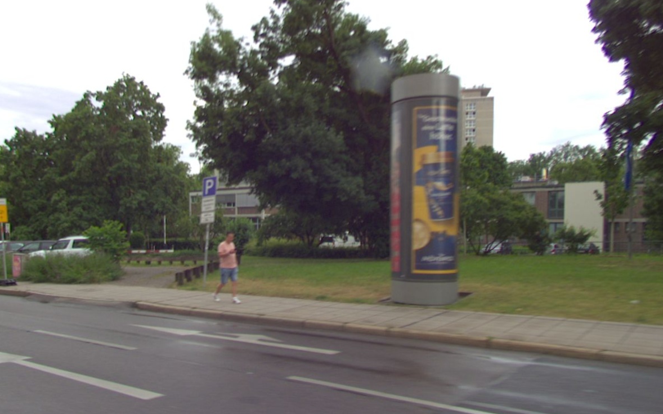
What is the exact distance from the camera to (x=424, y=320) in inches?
402

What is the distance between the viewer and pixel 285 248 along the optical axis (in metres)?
39.7

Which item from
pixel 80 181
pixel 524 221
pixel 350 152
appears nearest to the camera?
pixel 350 152

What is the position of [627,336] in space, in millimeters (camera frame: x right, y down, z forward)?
(4150, 1811, 8667)

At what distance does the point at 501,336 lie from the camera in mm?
8659

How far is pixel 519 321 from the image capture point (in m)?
9.76

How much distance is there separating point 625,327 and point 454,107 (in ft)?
17.4

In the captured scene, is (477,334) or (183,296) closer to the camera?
(477,334)

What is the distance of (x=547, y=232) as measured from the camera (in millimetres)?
38149

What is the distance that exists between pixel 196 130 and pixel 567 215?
46832 millimetres

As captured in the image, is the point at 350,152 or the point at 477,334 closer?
the point at 477,334

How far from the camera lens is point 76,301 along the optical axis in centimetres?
1431

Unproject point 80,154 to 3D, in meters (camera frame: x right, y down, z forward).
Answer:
(-25.42, -5.28, 54.37)

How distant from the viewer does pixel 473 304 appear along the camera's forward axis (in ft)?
38.4

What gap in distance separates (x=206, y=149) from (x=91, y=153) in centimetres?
3331

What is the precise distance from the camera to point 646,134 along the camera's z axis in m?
21.4

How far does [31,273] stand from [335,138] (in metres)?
13.1

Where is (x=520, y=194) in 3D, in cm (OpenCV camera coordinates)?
(1213, -70, 3923)

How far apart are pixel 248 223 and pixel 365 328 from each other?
37988 mm

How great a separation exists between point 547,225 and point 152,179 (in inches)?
1483

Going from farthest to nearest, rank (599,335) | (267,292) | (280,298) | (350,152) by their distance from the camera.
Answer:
1. (350,152)
2. (267,292)
3. (280,298)
4. (599,335)

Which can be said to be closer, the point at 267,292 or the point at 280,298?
the point at 280,298

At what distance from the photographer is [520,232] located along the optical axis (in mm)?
36701
